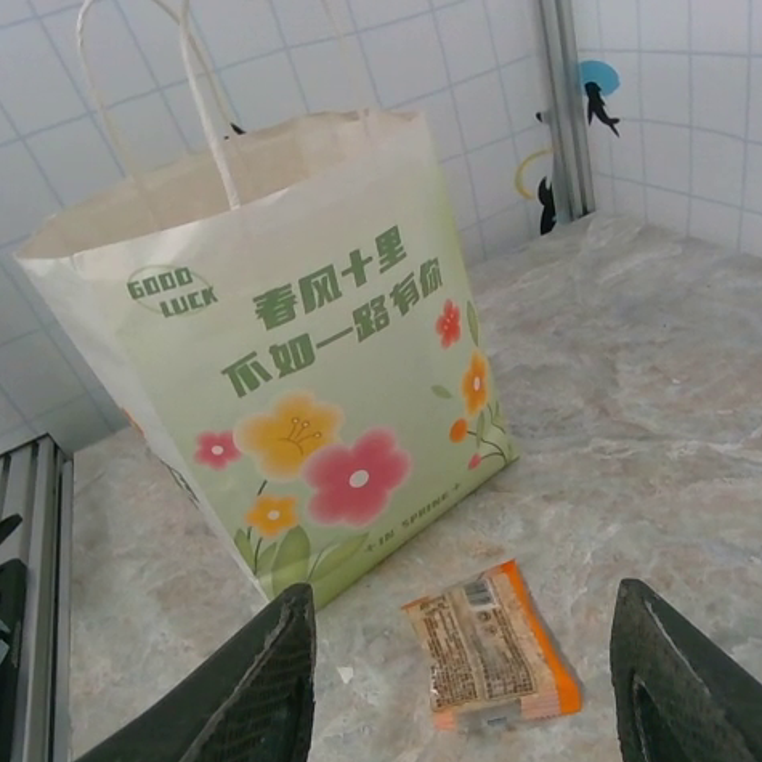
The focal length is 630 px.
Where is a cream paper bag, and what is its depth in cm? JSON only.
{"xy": [286, 321], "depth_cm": 30.6}
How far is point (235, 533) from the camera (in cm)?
35.1
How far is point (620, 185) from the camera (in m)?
0.824
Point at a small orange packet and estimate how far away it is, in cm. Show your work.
Position in the image: (490, 647)
Edges: (457, 584), (516, 721)
Apparent span = √((516 - 457)² + (721 - 584)²) = 149 px
Physical span ≈ 8.5 cm
Distance from the camera = focal length × physical span / apparent span = 630 × 8.5 / 149 = 35.9 cm
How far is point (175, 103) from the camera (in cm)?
62.6
